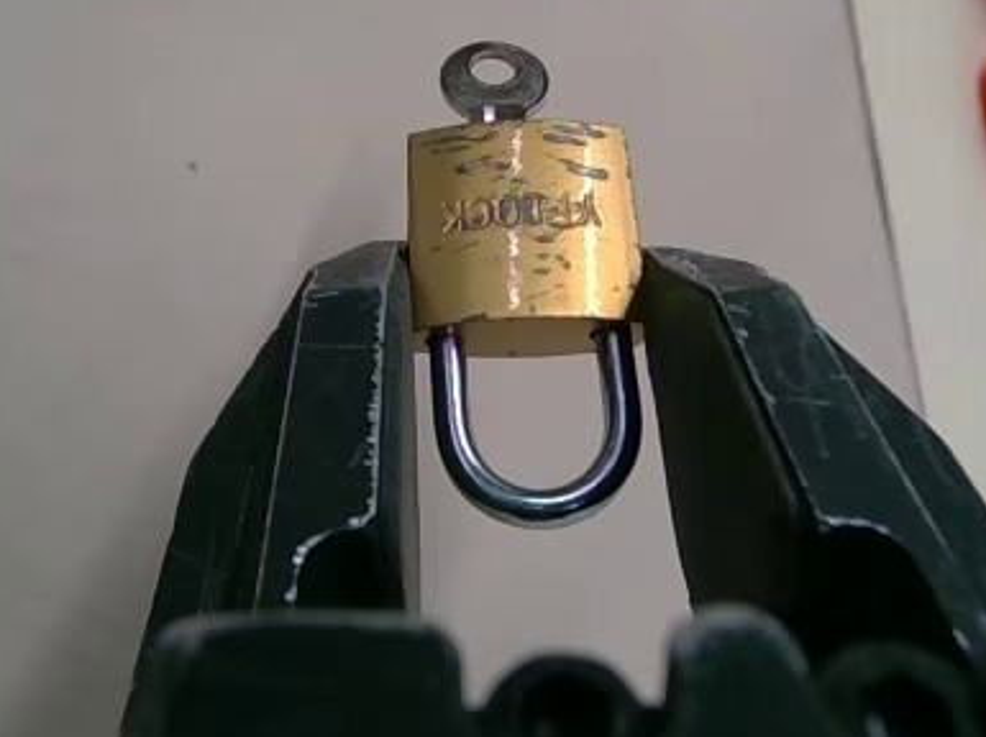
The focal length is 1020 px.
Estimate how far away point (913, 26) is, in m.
0.311
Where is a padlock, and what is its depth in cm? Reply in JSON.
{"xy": [526, 252], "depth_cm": 10.1}
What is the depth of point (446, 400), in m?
0.100
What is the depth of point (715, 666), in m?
0.055
